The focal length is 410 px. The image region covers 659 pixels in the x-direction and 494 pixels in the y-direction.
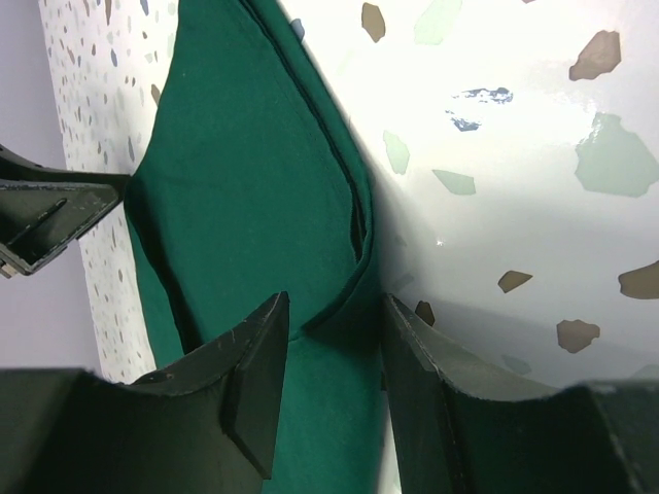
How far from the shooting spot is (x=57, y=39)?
45.3 cm

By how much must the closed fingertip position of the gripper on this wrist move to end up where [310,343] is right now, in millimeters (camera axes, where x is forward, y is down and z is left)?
(24, 20, 10)

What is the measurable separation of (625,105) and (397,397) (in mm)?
87

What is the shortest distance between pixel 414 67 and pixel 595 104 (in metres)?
0.053

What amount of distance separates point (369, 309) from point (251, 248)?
0.086 metres

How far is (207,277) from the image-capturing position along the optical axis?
0.857 ft

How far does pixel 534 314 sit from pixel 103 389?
106 mm

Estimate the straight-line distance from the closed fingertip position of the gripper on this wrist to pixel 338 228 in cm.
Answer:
2.9

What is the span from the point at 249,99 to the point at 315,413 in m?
0.149

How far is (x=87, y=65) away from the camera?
38.9 centimetres

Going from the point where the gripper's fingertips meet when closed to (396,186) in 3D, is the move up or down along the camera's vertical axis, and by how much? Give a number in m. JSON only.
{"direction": "up", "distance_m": 0.040}

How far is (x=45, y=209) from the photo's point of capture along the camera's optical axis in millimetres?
290

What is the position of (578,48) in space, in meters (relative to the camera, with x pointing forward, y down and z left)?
(0.091, -0.046, -0.055)

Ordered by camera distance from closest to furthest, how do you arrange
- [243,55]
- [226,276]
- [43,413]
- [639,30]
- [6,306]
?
[43,413], [639,30], [243,55], [226,276], [6,306]

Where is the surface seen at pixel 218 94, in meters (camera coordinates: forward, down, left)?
(0.206, -0.081, 0.061)

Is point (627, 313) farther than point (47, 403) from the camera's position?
Yes

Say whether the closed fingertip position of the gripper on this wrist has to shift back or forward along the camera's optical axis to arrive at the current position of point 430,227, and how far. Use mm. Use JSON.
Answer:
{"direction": "back", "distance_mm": 19}

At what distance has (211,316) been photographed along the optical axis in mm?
270

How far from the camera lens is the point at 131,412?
1.70 inches

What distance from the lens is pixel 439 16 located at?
0.113 m

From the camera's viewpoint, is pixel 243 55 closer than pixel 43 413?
No

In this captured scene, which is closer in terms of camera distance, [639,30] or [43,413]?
[43,413]

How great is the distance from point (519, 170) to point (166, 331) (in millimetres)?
299

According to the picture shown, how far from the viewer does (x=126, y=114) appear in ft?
1.088

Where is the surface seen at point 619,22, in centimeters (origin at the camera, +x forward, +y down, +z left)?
(8.4, -4.9, -5.9)

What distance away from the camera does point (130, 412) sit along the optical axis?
43 mm

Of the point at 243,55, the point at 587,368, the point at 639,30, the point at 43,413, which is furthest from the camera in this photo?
the point at 243,55
